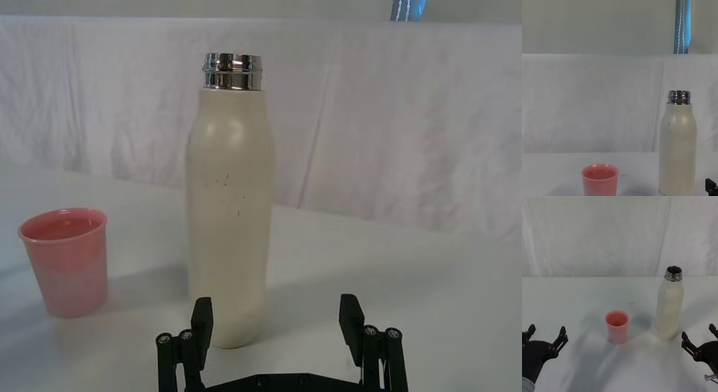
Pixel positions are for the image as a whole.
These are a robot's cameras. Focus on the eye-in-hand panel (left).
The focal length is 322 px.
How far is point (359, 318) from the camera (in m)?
0.157
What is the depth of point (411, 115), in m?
0.523
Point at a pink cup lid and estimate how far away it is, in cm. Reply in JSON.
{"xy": [66, 259], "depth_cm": 26.1}
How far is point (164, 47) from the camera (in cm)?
60.5
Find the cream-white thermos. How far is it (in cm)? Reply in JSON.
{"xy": [229, 208], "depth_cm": 22.0}
